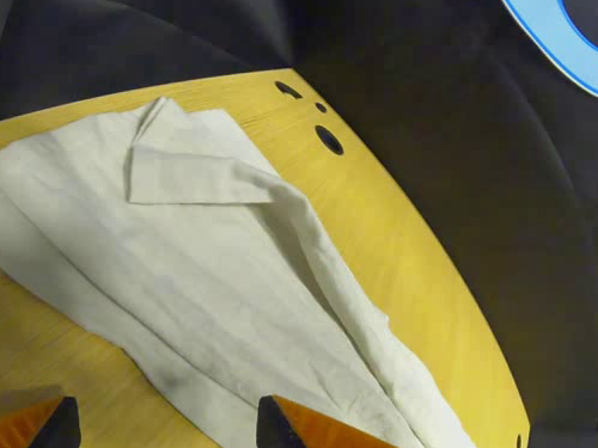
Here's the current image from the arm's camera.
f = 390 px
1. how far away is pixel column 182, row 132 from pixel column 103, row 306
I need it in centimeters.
Approximately 16.8 cm
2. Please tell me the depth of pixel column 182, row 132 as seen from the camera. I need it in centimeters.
Approximately 26.9 cm
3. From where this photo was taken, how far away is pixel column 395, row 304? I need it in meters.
Approximately 0.411 m
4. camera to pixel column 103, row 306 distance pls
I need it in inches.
Approximately 6.1 in
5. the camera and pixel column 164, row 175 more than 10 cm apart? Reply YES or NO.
YES
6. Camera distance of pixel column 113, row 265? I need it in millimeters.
Approximately 166 mm
